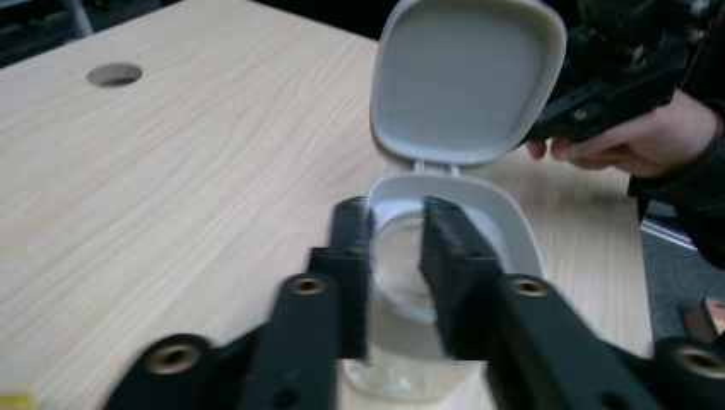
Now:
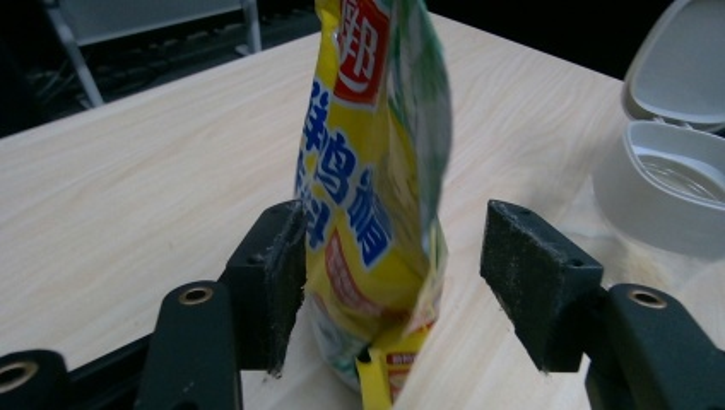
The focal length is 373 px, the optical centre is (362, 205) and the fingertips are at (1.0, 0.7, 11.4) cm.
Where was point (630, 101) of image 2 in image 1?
[379, 143]
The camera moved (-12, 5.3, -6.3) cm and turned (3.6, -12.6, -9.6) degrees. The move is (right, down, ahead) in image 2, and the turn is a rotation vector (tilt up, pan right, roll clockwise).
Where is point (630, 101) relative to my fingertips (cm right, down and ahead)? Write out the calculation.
In image 1: (379, 143)
Lens distortion: small
With the camera's turn undone = (379, 143) rotated by (-3.6, 12.6, 9.6) degrees = (471, 176)
Disparity in x = 471 − 630 = -159 px
Pixels from centre = 471 − 362 = 109 px
Depth = (focal length × move right − pixels from centre × move ahead) ÷ disparity = (373 × (-12) − 109 × (-6.3)) ÷ (-159) = (-4476 − (-686.7)) ÷ (-159) = -3789.3 ÷ (-159) = 23.8 cm
Right of the camera ≈ 17.3 cm
Down from the camera ≈ -6.7 cm
Offset = (right, down, depth) − fingertips = (17.3, -6.7, 23.8) − (1.0, 0.7, 11.4) = (16.3, -7.4, 12.4) cm
Between the fingers? no
